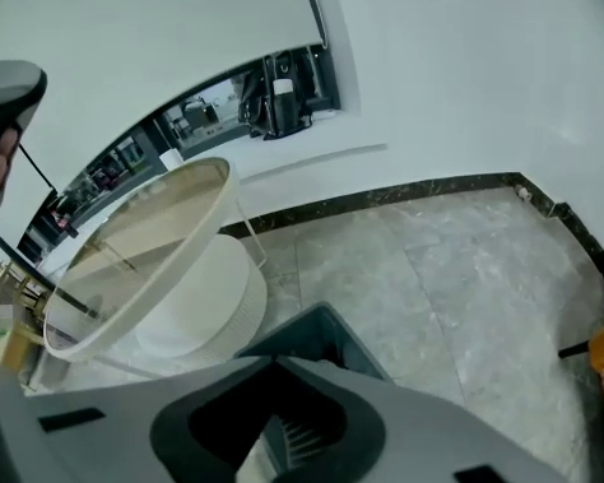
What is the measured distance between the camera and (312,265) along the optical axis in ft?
2.40

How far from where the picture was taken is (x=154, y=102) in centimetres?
59.7

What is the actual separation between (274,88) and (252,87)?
0.16 m

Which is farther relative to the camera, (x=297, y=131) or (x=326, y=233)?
(x=326, y=233)

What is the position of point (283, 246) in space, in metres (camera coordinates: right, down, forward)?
(-0.080, 0.022, 0.839)

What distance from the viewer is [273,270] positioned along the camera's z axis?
75.3 cm

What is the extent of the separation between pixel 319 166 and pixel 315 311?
1.979 feet

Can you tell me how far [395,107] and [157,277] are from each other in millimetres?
824

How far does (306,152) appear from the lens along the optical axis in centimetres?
69.0

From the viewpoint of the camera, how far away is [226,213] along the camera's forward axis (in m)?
0.28

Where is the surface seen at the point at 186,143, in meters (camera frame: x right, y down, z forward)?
(-0.655, -0.597, 0.963)

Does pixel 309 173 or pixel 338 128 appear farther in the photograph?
pixel 309 173

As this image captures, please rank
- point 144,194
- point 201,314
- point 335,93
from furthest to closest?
point 335,93, point 144,194, point 201,314

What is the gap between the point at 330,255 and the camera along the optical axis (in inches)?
29.51

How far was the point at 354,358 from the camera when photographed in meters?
0.27

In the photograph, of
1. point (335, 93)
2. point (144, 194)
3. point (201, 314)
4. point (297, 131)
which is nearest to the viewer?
point (201, 314)

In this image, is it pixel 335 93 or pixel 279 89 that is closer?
pixel 279 89

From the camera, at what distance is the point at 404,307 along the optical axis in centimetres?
54.5

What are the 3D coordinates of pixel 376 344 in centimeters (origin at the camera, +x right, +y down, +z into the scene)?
(21.8, 28.6, 48.8)

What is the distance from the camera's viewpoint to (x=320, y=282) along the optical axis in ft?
2.21

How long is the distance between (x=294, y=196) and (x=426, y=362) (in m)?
0.75

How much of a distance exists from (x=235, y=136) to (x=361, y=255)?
803mm

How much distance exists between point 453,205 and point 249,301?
0.97 m
